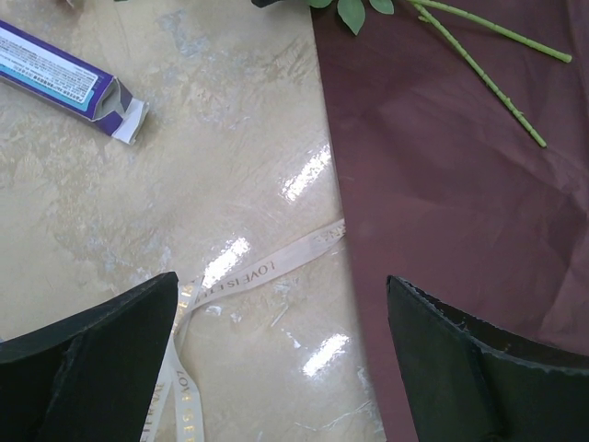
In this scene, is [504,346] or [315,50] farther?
[315,50]

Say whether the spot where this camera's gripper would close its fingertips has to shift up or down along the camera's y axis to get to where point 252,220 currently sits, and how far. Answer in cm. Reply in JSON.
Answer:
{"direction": "up", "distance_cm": 2.8}

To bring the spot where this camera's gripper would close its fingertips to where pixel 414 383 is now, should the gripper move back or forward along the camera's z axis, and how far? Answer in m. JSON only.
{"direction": "back", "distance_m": 0.036}

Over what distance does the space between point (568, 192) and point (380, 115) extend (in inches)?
8.22

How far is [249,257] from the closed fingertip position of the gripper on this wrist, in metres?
0.215

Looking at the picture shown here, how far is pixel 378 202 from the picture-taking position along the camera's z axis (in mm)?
358

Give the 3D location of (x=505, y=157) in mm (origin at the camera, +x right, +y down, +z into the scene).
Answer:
(211, -69, 366)

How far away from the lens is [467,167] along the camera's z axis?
36.5 centimetres

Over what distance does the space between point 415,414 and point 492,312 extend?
289 millimetres

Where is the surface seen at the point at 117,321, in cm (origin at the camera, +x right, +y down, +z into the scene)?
(-5.0, 2.7, 9.7)

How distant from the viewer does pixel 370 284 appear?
0.348 metres

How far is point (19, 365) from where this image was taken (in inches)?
2.51

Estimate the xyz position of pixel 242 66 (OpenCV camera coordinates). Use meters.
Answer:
(-0.060, -0.164, 0.372)

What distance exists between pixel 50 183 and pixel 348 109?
0.314 meters

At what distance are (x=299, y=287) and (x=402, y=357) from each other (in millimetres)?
235

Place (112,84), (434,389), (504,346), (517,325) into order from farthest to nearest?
(517,325), (112,84), (434,389), (504,346)

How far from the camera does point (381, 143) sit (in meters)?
0.364

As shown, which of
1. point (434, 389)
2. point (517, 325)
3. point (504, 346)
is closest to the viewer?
point (504, 346)

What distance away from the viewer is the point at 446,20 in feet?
1.232

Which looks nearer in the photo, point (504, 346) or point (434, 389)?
point (504, 346)

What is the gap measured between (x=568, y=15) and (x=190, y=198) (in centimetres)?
44.0

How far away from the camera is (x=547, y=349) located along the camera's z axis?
0.256 feet

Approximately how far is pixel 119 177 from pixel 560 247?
17.88 inches

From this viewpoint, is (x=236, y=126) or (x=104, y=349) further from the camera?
(x=236, y=126)

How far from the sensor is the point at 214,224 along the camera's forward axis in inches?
14.22

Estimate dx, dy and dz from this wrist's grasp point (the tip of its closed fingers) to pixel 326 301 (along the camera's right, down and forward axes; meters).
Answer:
(0.034, 0.052, 0.208)

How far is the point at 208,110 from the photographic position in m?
0.369
